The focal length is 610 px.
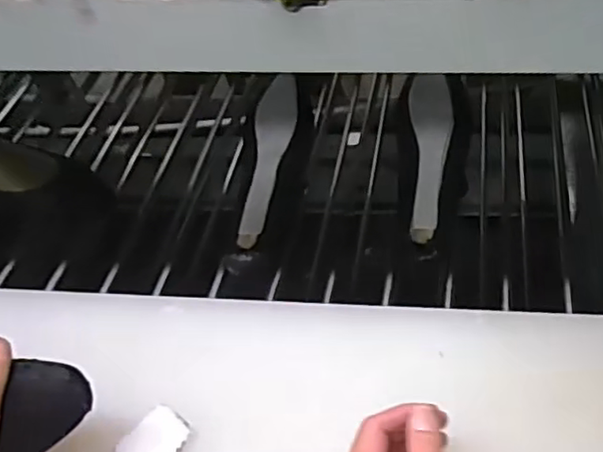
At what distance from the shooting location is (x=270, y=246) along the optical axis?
705 millimetres

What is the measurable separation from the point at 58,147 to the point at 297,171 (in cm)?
63.6

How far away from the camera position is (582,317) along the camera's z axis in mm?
532

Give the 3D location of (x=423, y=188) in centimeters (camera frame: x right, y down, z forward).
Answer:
(13.9, -4.2, 67.1)

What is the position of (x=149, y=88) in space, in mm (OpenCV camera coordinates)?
(-285, -274, 1311)

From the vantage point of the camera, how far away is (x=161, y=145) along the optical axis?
1270 mm

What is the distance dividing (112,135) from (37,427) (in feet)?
2.872

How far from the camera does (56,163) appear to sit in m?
0.840

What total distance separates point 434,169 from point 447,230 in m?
0.072

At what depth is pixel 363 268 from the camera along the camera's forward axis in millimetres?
926

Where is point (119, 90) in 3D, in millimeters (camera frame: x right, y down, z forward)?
(-341, -268, 1315)

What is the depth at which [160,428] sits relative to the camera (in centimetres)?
53.8

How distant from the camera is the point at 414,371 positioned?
1.737 ft

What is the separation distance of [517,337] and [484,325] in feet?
0.108

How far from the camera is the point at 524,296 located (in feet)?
2.769

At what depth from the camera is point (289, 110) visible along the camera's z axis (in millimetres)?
752

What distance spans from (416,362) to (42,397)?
0.286 meters
